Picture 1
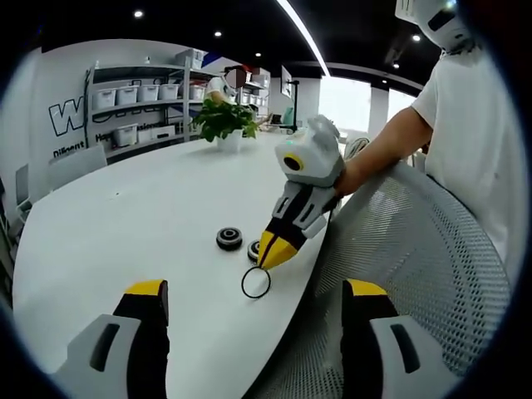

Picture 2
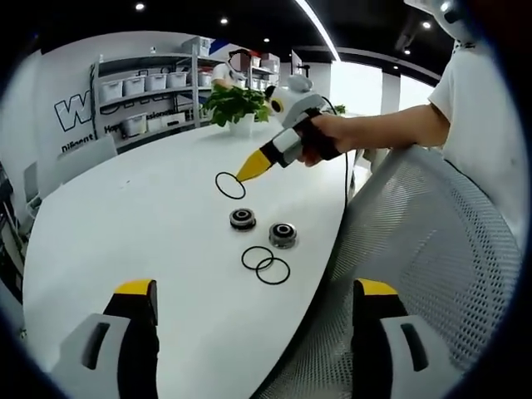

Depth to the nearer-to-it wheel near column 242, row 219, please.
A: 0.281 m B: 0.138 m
A

